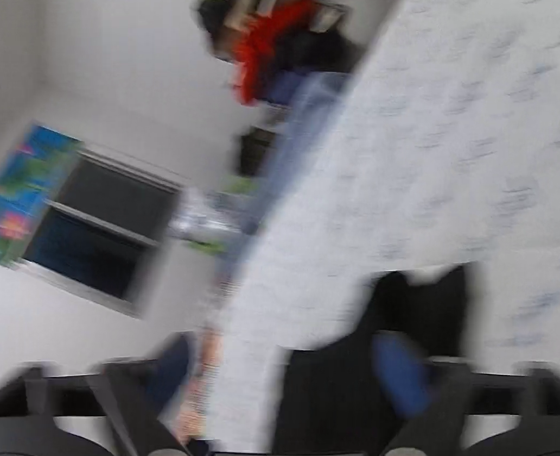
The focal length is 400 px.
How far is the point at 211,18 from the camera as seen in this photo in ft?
6.88

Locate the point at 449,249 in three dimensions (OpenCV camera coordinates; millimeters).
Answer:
(108, 13, 245)

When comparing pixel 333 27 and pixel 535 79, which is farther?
pixel 333 27

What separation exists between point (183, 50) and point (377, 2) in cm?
158.8

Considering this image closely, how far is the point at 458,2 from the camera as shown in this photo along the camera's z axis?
1.104 ft

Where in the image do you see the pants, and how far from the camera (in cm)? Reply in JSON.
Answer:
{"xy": [424, 304], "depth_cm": 21.6}

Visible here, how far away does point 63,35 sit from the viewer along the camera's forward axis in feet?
9.03

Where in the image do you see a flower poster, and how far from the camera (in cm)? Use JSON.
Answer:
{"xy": [16, 196], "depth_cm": 270.2}

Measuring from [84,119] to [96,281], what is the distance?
1.53 m

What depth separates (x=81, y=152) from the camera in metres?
3.08

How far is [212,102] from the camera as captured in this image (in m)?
3.12

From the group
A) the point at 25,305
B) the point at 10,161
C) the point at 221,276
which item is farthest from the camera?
the point at 10,161

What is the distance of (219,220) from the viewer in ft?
9.17

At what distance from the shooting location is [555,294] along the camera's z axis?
14.5cm

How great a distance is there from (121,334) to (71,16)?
246.0cm

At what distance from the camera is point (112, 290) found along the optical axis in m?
2.63

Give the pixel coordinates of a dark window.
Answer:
(103, 234)

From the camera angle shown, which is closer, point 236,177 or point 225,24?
point 225,24

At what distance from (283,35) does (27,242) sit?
224.6cm

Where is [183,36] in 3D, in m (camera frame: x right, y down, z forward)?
(-0.699, -1.390, 2.657)
